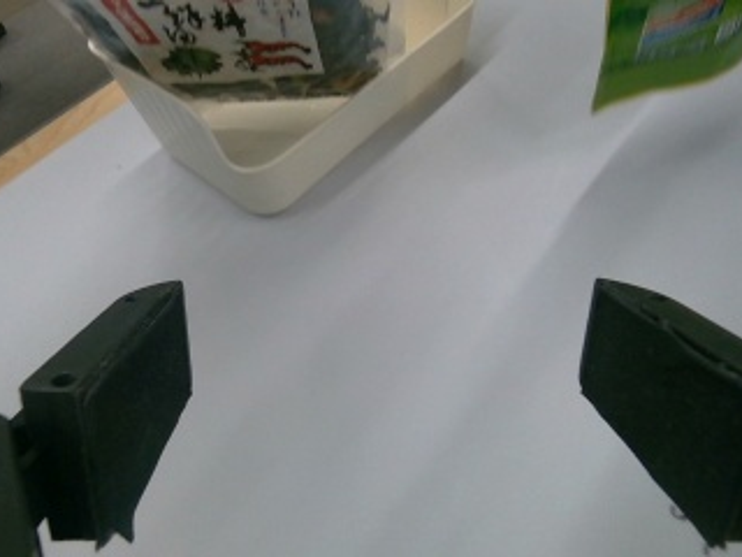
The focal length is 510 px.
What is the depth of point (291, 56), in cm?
26.6
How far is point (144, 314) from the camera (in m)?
0.08
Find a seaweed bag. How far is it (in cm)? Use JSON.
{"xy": [230, 49], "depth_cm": 26.0}
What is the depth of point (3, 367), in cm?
28.9
